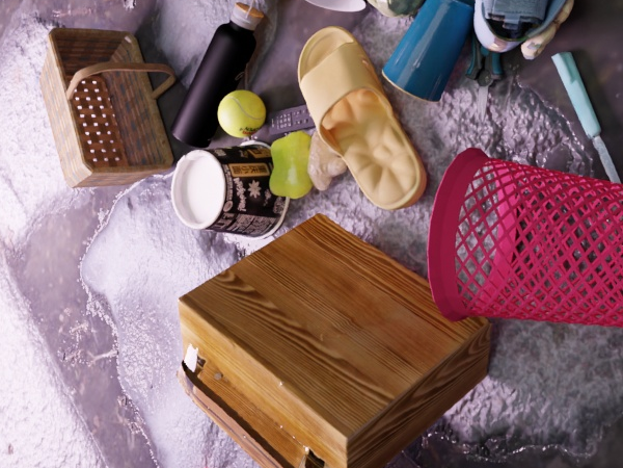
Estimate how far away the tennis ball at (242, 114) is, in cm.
131.4
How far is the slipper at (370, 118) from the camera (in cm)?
117.7
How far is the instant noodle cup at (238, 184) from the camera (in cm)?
128.6
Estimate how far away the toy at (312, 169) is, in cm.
124.4
